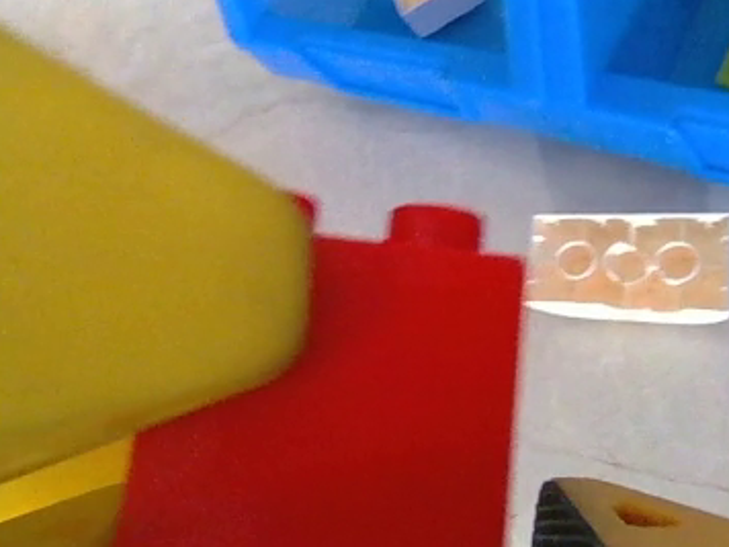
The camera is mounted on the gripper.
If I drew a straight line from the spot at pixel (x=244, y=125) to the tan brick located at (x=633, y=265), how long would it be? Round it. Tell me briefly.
Straight line: 22 cm.

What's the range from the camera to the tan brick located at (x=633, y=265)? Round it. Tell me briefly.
Maybe 26 cm.

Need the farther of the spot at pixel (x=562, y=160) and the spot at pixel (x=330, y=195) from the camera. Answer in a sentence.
The spot at pixel (x=330, y=195) sits farther back.

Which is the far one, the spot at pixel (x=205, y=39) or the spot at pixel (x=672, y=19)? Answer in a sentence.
The spot at pixel (x=205, y=39) is further away.

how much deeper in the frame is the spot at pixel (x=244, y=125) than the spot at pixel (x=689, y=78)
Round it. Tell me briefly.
12 cm farther.

